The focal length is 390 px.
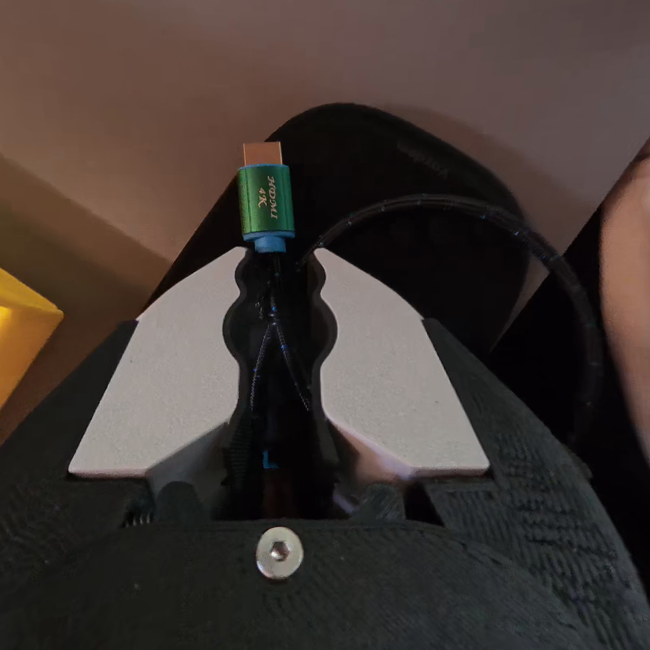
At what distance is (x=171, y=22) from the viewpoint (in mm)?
175

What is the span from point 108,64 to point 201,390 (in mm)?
194

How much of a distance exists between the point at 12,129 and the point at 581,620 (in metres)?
0.26

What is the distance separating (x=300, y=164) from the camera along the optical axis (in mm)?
158

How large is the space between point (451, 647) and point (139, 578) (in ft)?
0.12

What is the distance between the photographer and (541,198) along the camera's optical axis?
0.18m

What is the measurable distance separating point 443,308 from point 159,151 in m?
0.15

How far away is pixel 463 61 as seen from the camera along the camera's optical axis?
0.588 ft

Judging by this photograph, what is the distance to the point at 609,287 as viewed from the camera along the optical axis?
0.689 feet

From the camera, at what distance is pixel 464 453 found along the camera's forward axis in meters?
0.07

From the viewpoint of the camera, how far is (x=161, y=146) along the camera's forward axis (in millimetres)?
174

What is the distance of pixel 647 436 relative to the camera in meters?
0.22

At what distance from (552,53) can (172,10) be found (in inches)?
7.26

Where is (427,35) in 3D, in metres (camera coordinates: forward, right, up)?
(0.179, 0.047, 0.139)

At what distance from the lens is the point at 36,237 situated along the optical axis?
17.0 cm

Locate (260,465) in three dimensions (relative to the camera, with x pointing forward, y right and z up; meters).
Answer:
(0.150, -0.026, -0.050)

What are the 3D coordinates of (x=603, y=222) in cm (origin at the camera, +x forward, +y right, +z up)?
(20.7, 13.6, 5.4)
